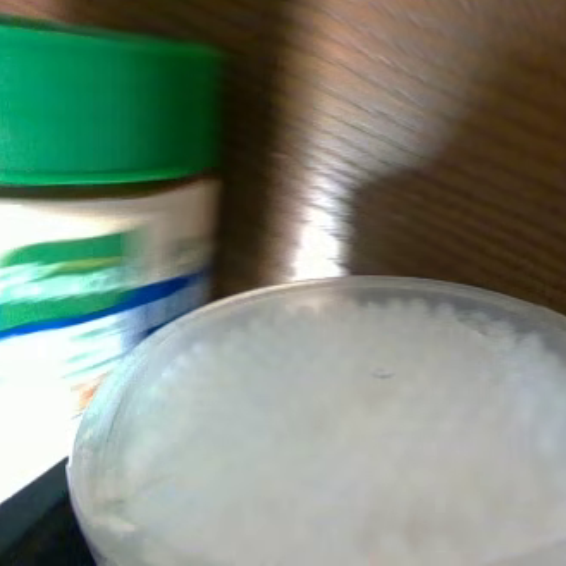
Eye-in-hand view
> Moving forward 0.017m along where it's aimed, does the hand stay short of the jar at [18, 186]? Answer in JSON.
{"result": false}
> Is the gripper more to the left than the jar at [18, 186] is? Answer in JSON.
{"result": false}
> In the wrist camera, up or down from the end effector centerline, how far is the jar at [18, 186], in m? Answer in JSON. Use signs: + is up.
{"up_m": 0.046}
